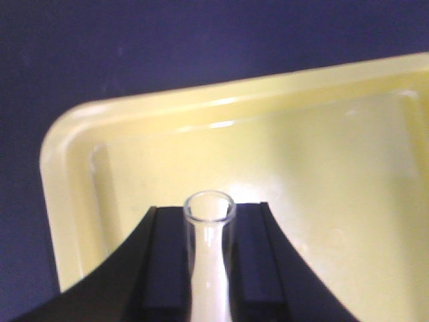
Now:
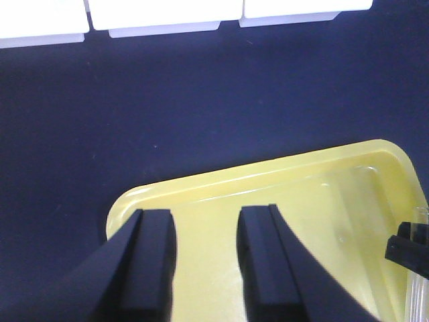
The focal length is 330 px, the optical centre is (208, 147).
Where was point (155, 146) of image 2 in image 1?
[117, 49]
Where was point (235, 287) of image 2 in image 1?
hidden
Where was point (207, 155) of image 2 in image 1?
[193, 66]
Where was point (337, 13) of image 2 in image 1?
out of view
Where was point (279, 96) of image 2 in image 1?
out of view
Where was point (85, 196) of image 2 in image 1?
[13, 117]
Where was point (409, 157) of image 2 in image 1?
out of view
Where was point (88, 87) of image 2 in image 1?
out of view
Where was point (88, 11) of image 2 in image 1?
out of view
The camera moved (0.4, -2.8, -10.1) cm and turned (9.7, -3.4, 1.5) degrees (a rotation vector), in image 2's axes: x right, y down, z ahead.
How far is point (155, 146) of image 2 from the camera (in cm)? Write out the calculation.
Match in image 1: (117, 49)
Lens distortion: small
With the camera's turn undone = (117, 49) rotated by (-9.7, 3.4, -1.5) degrees = (139, 110)
Disparity in y = 110 - 146 = -36 px
Pixels from centre = 110 - 147 = -37 px
Depth = (focal length * move down - pixels from centre * move ahead) / disparity = (330 * (-2.8) - (-37) * (-10.1)) / (-36) = (-924 - 373.7) / (-36) = -1297.7 / (-36) = 36.0 cm
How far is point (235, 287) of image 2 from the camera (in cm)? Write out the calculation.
Match in image 1: hidden, so can't triangulate
Estimated depth ~ 33.9 cm
